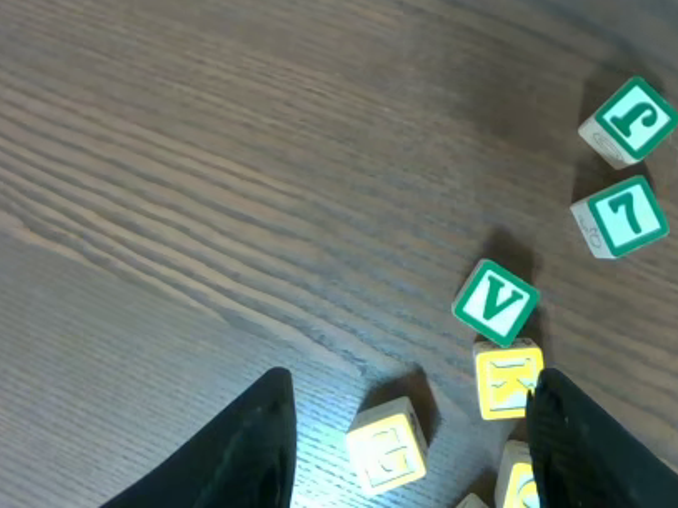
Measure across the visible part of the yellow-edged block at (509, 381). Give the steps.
Actual size: about 3.1 cm
Endpoints: (507, 348), (513, 417)
Size in pixels = sqrt((513 - 507)^2 + (417 - 348)^2) = 69 px
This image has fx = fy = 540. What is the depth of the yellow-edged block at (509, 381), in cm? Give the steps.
Distance from the camera = focal length * actual size / size in pixels = 540 * 3.1 / 69 = 24.3 cm
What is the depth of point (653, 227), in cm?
24.6
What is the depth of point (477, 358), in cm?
24.7
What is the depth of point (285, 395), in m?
0.090
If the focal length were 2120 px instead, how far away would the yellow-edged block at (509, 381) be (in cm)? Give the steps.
Distance from the camera = focal length * actual size / size in pixels = 2120 * 3.1 / 69 = 95.2 cm
